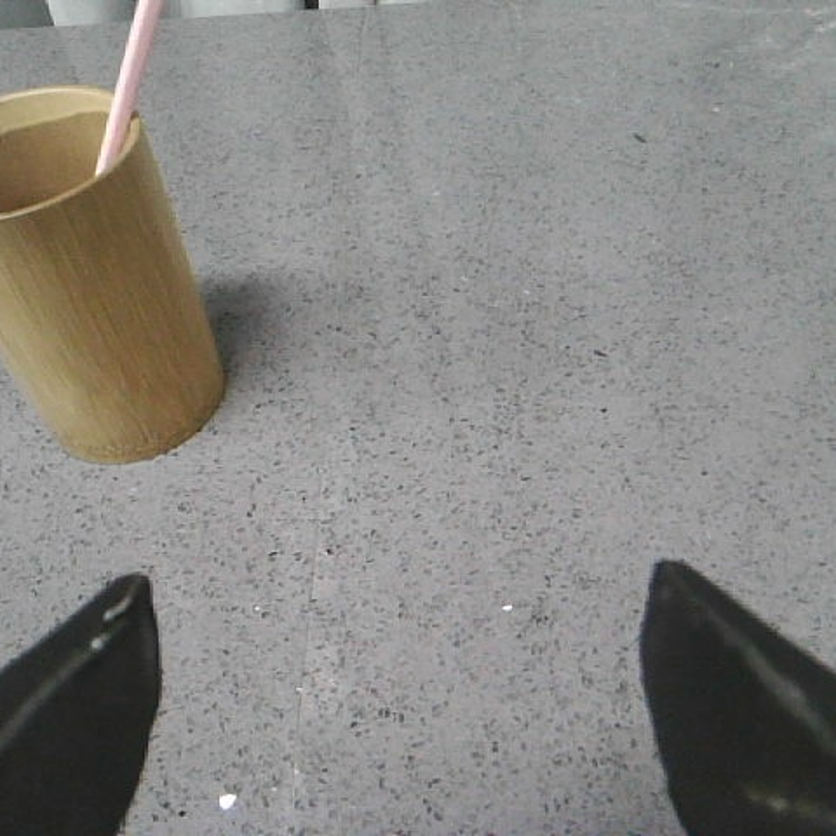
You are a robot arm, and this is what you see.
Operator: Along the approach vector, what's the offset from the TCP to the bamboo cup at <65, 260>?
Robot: About 0.178 metres along the axis.
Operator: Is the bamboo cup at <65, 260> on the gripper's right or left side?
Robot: Left, I think.
